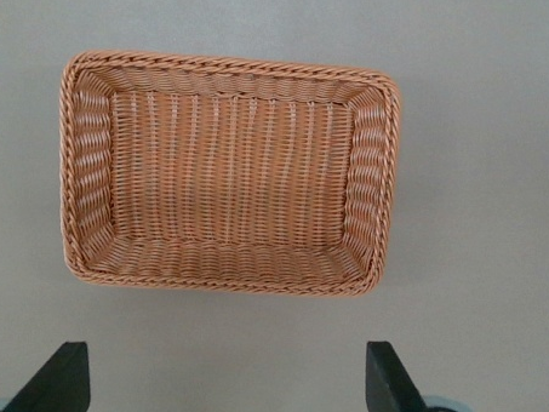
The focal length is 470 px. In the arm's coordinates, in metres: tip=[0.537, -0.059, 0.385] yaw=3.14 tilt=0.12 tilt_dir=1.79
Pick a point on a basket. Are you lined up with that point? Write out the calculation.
Basket: at (226, 175)
Where the gripper would land: (240, 161)
Gap right in the picture: about -0.017 m
Gap up in the picture: about -0.015 m
Picture right, in the arm's axes = (cos(yaw), sin(yaw)) = (cos(3.14), sin(3.14)) = (-1.000, 0.002)
Picture up, in the arm's axes = (-sin(yaw), cos(yaw)) = (-0.002, -1.000)
Move = gap right * picture right + gap up * picture up = -0.017 * (-1.000, 0.002) + (-0.015) * (-0.002, -1.000) = (0.017, 0.015) m
Goal = tip + move = (0.537, -0.059) + (0.017, 0.015) = (0.554, -0.044) m
Length of the move = sqrt(0.017^2 + 0.015^2) = 0.023 m
Lined up (within 0.02 m)? 0.023 >= 0.02, so no
